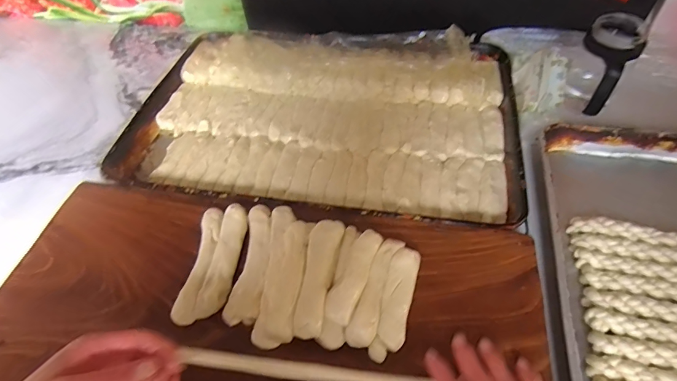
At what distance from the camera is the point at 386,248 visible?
0.440 m

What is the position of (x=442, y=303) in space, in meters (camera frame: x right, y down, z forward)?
(0.109, 0.118, 0.410)

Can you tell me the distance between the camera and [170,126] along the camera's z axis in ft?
2.231

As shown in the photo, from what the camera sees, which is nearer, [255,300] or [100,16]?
[255,300]

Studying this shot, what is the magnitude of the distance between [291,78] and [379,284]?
0.441m

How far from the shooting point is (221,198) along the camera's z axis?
0.526 metres

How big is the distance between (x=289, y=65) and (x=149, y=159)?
0.292 meters

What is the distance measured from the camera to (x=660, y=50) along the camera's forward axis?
67.8 cm

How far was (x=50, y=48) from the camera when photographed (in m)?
0.982

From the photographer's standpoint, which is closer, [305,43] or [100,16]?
[305,43]

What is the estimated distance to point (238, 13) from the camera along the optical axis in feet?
2.842

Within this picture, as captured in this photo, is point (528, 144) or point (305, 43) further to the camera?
point (305, 43)

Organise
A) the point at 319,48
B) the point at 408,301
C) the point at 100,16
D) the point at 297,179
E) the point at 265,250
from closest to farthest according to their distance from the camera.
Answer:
1. the point at 408,301
2. the point at 265,250
3. the point at 297,179
4. the point at 319,48
5. the point at 100,16

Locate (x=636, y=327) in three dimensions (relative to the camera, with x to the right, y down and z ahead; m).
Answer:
(0.313, 0.145, 0.412)

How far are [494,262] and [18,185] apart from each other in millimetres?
718

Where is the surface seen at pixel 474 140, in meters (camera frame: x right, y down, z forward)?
(0.209, -0.077, 0.602)

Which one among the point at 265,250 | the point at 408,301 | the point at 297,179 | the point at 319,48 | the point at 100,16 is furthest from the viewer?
the point at 100,16

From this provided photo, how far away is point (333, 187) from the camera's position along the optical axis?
0.559 m

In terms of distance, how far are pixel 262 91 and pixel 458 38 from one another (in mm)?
366

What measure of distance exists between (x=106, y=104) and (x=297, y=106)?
37.6 centimetres

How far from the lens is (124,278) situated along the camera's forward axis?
457 mm

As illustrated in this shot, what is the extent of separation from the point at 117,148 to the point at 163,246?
0.230 metres

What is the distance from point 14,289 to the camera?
46.3 centimetres
